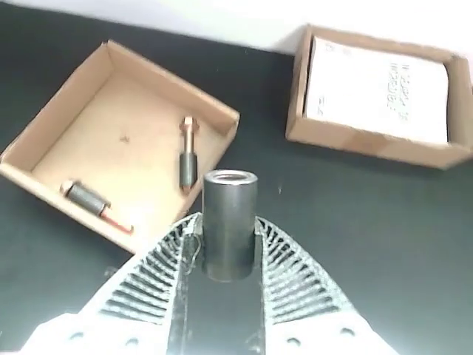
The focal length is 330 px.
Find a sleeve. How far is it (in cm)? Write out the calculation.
Pixel: (230, 195)
Edge pixels: (203, 225), (254, 226)
Apparent span = sqrt((254 - 203)^2 + (226 - 225)^2) = 51 px
True span ≈ 1.7 cm
Depth = focal length * true span / apparent span = 330 * 1.7 / 51 = 11.0 cm
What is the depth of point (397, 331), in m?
0.324
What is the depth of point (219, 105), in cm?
33.6
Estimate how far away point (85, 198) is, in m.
0.310
